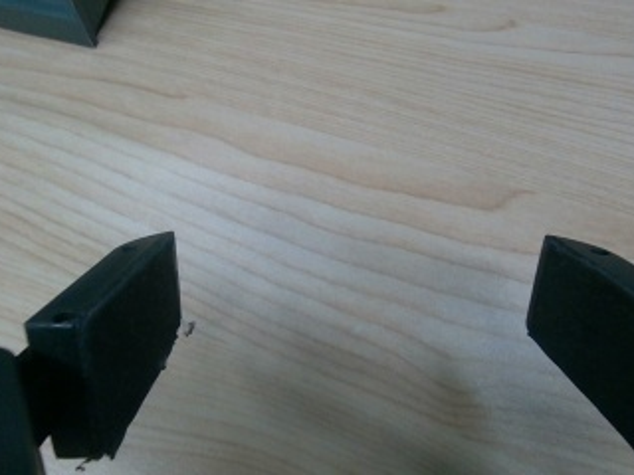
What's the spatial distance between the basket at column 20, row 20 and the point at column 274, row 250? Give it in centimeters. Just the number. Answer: 16.6
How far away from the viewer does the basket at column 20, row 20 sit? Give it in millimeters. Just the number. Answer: 191
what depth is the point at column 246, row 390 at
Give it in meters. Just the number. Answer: 0.119
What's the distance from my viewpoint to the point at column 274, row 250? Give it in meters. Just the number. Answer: 0.141
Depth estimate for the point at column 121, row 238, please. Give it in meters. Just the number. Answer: 0.143
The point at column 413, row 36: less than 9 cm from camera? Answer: No
